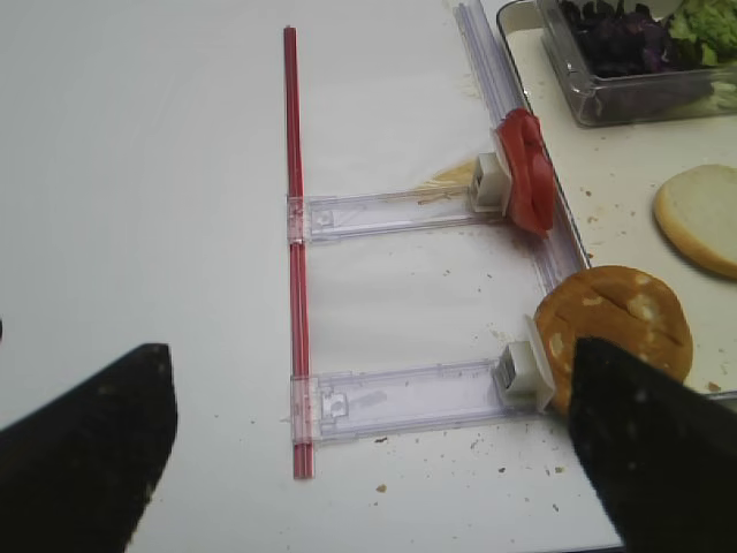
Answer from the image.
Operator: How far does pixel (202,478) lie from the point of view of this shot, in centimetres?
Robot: Approximately 31.4 centimetres.
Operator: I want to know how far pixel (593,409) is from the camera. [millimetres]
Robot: Approximately 110 millimetres.
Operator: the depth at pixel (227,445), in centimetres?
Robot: Approximately 32.4 centimetres.
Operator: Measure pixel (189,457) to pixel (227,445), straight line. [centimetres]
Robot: Approximately 2.2 centimetres.
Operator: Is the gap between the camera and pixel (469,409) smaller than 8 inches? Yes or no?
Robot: No.
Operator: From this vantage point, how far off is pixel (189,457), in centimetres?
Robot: Approximately 32.0 centimetres.
